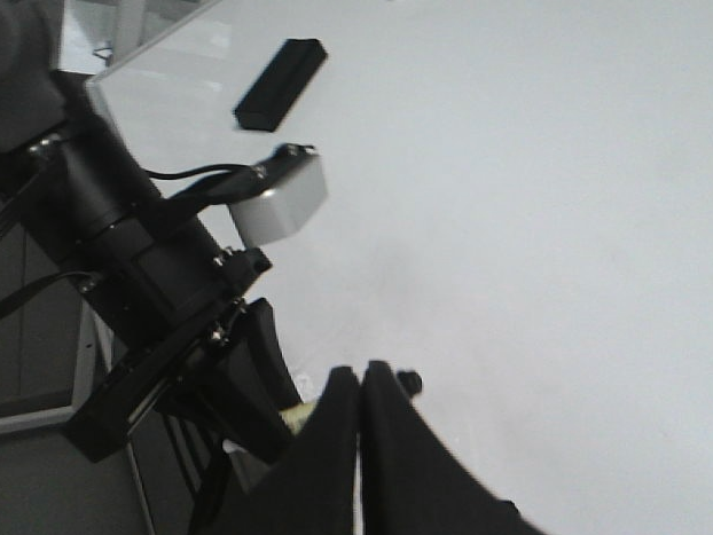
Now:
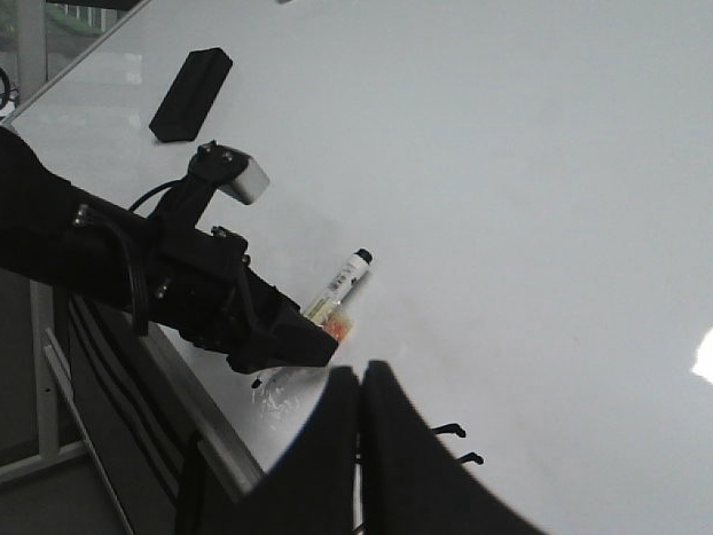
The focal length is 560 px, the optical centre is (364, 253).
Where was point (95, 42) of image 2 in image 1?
[193, 13]
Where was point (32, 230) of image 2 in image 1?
moved
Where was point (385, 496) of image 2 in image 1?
on the gripper
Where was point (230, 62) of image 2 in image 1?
[325, 56]
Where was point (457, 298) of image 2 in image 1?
[533, 363]
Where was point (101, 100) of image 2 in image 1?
[189, 74]
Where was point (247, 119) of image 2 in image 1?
[332, 120]
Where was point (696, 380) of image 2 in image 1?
out of view
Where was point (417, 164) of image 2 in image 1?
[508, 202]
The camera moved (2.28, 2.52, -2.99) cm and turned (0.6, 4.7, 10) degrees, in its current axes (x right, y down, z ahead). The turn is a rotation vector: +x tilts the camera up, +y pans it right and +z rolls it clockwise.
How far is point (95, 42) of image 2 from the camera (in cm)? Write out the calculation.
Same point in image 1: (193, 13)
Lens distortion: small
Corrected for the turn = (193, 13) rotated by (-0.6, -4.7, -10) degrees = (102, 51)
Parallax in y = 51 - 42 = 9 px, too small to triangulate
Estimated depth: about 86.7 cm
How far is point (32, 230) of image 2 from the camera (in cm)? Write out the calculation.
Same point in image 1: it moved, so can't triangulate
Estimated depth: about 26.9 cm
